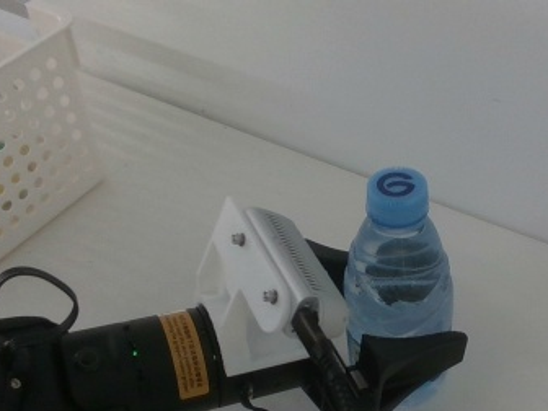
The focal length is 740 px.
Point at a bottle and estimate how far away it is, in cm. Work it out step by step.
Position in the image: (398, 294)
Endpoints: (390, 168), (401, 336)
Size in the image = sqrt((401 - 390)**2 + (336 - 168)**2) = 168 px
Physical size ~ 9.1 cm
Depth = focal length * physical size / size in the image = 740 * 9.1 / 168 = 40.1 cm
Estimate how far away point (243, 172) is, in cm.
64.9
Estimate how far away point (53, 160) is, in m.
0.580
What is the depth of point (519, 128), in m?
0.554
